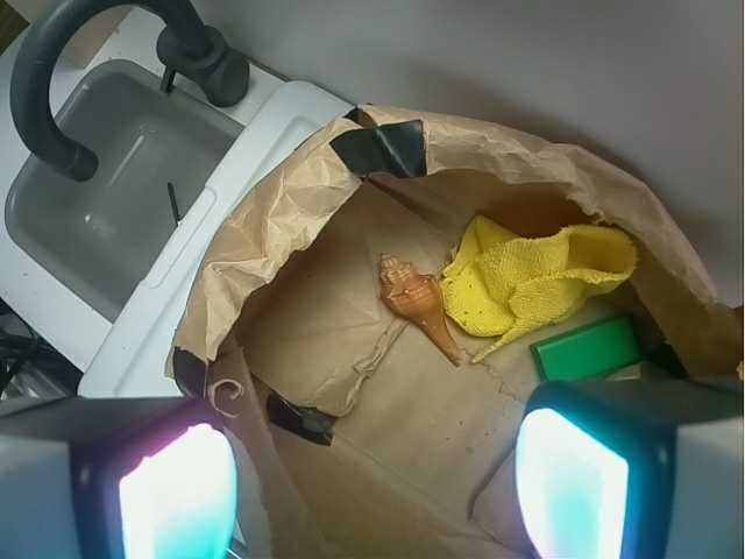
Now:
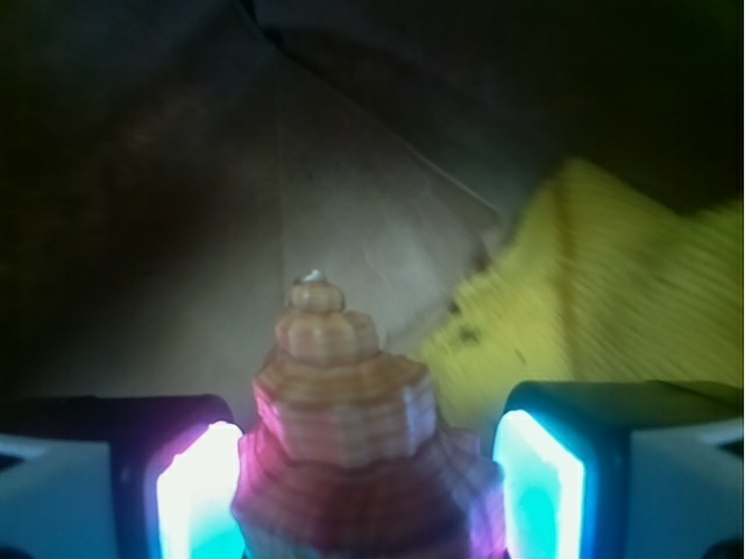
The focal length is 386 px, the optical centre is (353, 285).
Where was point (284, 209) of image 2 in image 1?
[369, 243]
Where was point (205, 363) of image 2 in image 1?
[346, 309]
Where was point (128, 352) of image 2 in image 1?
[310, 310]
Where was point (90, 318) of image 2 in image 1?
[288, 298]
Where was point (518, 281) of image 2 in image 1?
[463, 263]
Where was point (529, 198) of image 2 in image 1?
[464, 232]
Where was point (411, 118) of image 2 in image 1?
[417, 202]
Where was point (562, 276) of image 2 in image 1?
[478, 260]
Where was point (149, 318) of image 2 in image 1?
[317, 294]
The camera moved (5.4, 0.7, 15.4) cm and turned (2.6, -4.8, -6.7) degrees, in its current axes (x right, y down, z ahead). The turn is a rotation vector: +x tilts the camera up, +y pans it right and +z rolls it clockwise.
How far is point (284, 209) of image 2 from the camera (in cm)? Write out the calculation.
In image 1: (369, 243)
Lens distortion: small
Without the rotation = (369, 243) rotated by (-2.6, 4.8, 6.7) degrees = (405, 264)
Disparity in x = 405 - 284 = 121 px
Pixels from centre = 405 - 353 = 52 px
Depth = (focal length × move right - pixels from centre × move ahead) / disparity = (386 × 5.4 - 52 × 15.4) / 121 = (2084.4 - 800.8) / 121 = 1283.6 / 121 = 10.6 cm
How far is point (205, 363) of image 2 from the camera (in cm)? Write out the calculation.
In image 1: (346, 309)
Lens distortion: small
Without the rotation = (346, 309) rotated by (-2.6, 4.8, 6.7) degrees = (375, 328)
Disparity in x = 375 - 205 = 170 px
Pixels from centre = 375 - 353 = 22 px
Depth = (focal length × move right - pixels from centre × move ahead) / disparity = (386 × 5.4 - 22 × 15.4) / 170 = (2084.4 - 338.8) / 170 = 1745.6 / 170 = 10.3 cm
